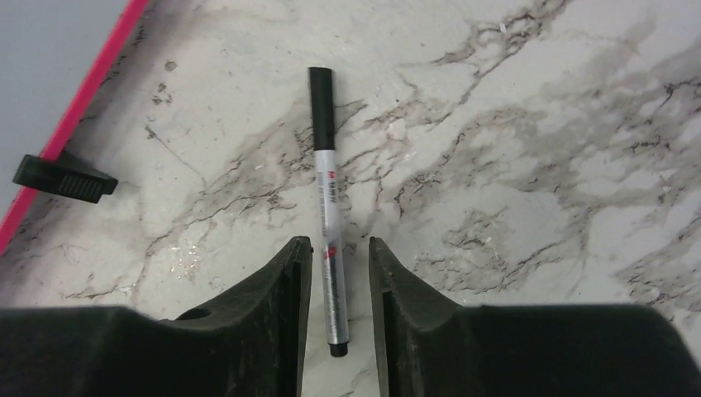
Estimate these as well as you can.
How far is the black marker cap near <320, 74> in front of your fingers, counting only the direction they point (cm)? 7.7 cm.
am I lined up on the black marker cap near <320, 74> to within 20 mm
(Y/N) N.
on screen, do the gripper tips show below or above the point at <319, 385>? Above.
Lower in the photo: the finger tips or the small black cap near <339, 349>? The small black cap near <339, 349>.
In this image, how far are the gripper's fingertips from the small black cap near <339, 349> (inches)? 2.4 in.
